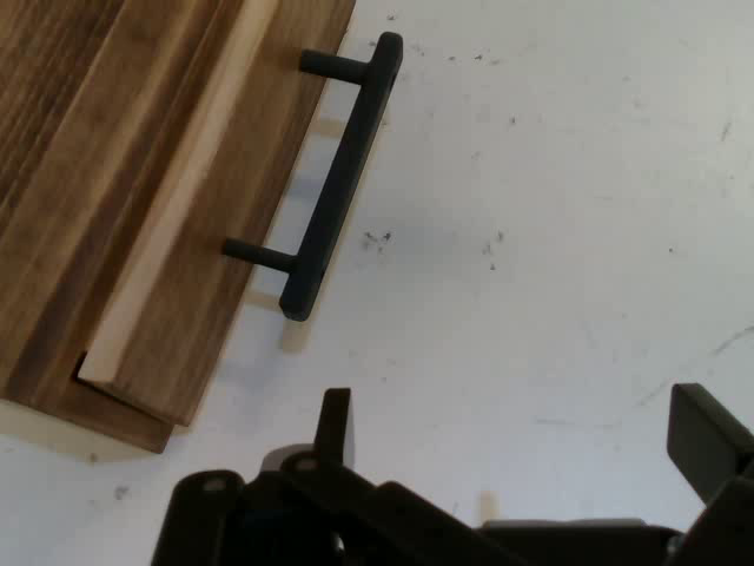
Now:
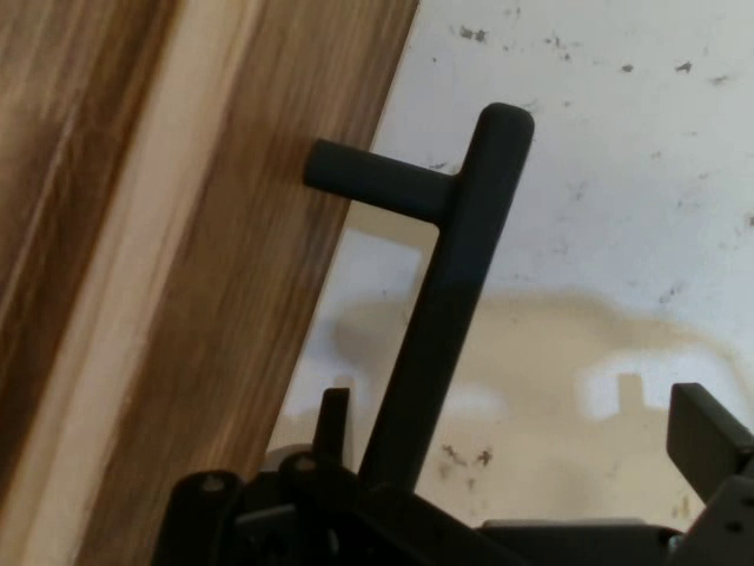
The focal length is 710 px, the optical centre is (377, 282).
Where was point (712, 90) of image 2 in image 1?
[493, 66]
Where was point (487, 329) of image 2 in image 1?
[386, 176]
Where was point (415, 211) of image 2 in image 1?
[351, 77]
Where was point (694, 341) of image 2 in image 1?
[489, 174]
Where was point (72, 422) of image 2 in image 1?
[215, 104]
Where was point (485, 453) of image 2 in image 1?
[386, 234]
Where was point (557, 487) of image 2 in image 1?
[424, 246]
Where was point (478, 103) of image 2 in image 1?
hidden
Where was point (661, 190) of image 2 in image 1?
[471, 110]
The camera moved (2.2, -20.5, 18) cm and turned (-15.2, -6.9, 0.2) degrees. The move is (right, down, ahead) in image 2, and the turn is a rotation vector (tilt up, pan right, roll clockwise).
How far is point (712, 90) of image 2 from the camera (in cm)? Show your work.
In image 1: (493, 66)
Lens distortion: small
Corrected for the turn = (493, 66) rotated by (15.2, 6.9, -0.2) degrees = (604, -175)
Disparity in y = -175 − 90 = -265 px
Pixels from centre = -175 − 282 = -457 px
Depth = (focal length × move down − pixels from centre × move ahead) / disparity = (710 × (-20.5) − (-457) × 18) / (-265) = (-14555 − (-8226)) / (-265) = -6329 / (-265) = 23.9 cm
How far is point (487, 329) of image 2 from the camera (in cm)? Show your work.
In image 1: (386, 176)
Lens distortion: small
Corrected for the turn = (386, 176) rotated by (15.2, 6.9, -0.2) degrees = (476, -32)
Disparity in y = -32 − 329 = -361 px
Pixels from centre = -32 − 282 = -314 px
Depth = (focal length × move down − pixels from centre × move ahead) / disparity = (710 × (-20.5) − (-314) × 18) / (-361) = (-14555 − (-5652)) / (-361) = -8903 / (-361) = 24.7 cm
